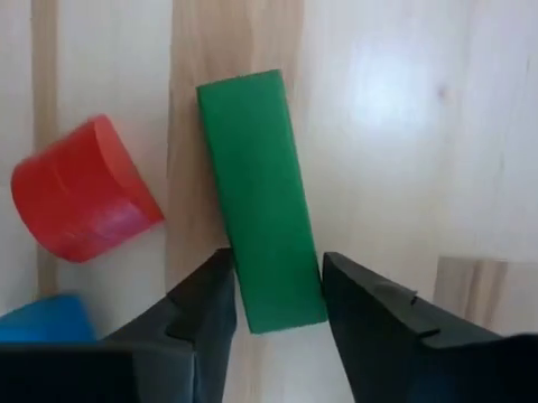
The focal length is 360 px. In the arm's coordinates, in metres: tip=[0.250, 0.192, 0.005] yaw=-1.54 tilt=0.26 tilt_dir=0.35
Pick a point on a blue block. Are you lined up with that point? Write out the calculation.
Blue block: at (38, 319)
Where the gripper would land: (279, 265)
Offset right in the picture ≈ -0.073 m
Offset up in the picture ≈ -0.017 m
Picture right, in the arm's axes = (cos(yaw), sin(yaw)) = (cos(-1.54), sin(-1.54)) = (0.031, -1.000)
Picture up, in the arm's axes = (-sin(yaw), cos(yaw)) = (1.000, 0.031)
Move = offset right × picture right + offset up × picture up = -0.073 × (0.031, -1.000) + (-0.017) × (1.000, 0.031) = (-0.019, 0.072) m
Goal = tip + move = (0.250, 0.192) + (-0.019, 0.072) = (0.231, 0.264) m
Distance to move = √((-0.019)² + 0.072²) = 0.074 m
Lined up (within 0.02 m)? 0.074 ≥ 0.02, so no
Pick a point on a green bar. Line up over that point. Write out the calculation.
Green bar: at (257, 196)
Where the gripper would land: (279, 265)
Offset right in the picture ≈ -0.007 m
Offset up in the picture ≈ 0.021 m
Picture right, in the arm's axes = (cos(yaw), sin(yaw)) = (cos(-1.54), sin(-1.54)) = (0.031, -1.000)
Picture up, in the arm's axes = (-sin(yaw), cos(yaw)) = (1.000, 0.031)
Move = offset right × picture right + offset up × picture up = -0.007 × (0.031, -1.000) + 0.021 × (1.000, 0.031) = (0.021, 0.008) m
Goal = tip + move = (0.250, 0.192) + (0.021, 0.008) = (0.271, 0.200) m
Distance to move = √(0.021² + 0.008²) = 0.022 m
Lined up before moving (within 0.02 m)? 0.022 ≥ 0.02, so no
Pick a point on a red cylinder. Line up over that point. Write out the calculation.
Red cylinder: at (83, 187)
Where the gripper would land: (279, 265)
Offset right in the picture ≈ -0.054 m
Offset up in the picture ≈ 0.024 m
Picture right, in the arm's axes = (cos(yaw), sin(yaw)) = (cos(-1.54), sin(-1.54)) = (0.031, -1.000)
Picture up, in the arm's axes = (-sin(yaw), cos(yaw)) = (1.000, 0.031)
Move = offset right × picture right + offset up × picture up = -0.054 × (0.031, -1.000) + 0.024 × (1.000, 0.031) = (0.022, 0.055) m
Goal = tip + move = (0.250, 0.192) + (0.022, 0.055) = (0.272, 0.247) m
Distance to move = √(0.022² + 0.055²) = 0.059 m
Lined up before moving (within 0.02 m)? 0.059 ≥ 0.02, so no
